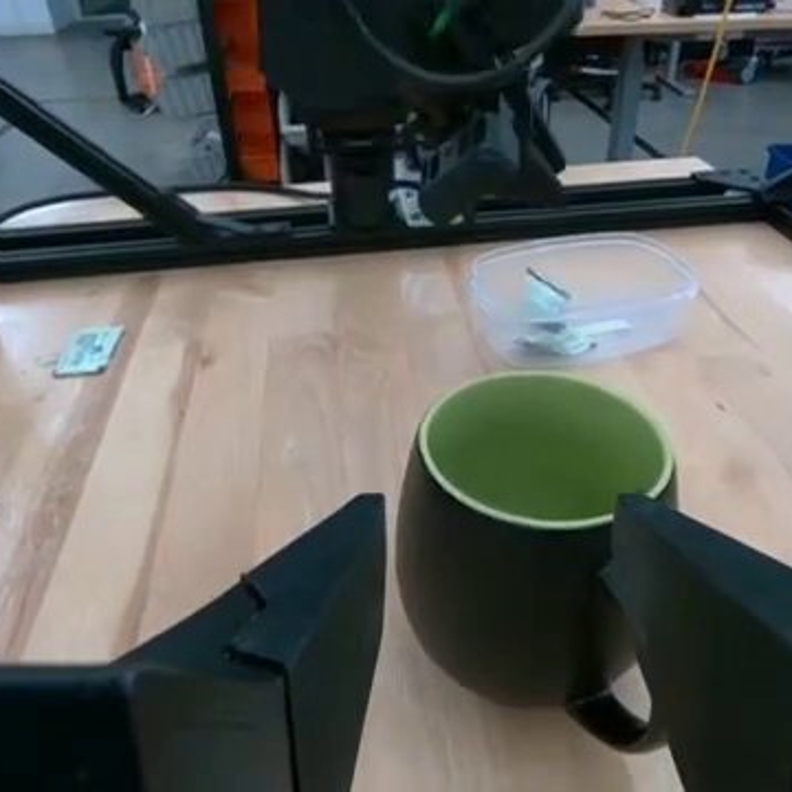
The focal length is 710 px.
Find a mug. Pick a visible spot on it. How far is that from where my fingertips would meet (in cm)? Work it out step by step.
Where the fingertips would meet: at (498, 520), depth ~ 10.9 cm
Mug: at (535, 529), depth ~ 20.7 cm
Ahead = object depth - fingertip depth = 20.7 - 10.9 = 9.8 cm
Right of the fingertips ~ 2.1 cm
Down from the fingertips ~ 2.0 cm
Total distance = sqrt(ahead**2 + right**2 + down**2) = sqrt(9.8**2 + 2.1**2 + 2.0**2) = 10.2 cm
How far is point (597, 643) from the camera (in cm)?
22.7
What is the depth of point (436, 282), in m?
0.56
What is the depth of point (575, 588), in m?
0.21
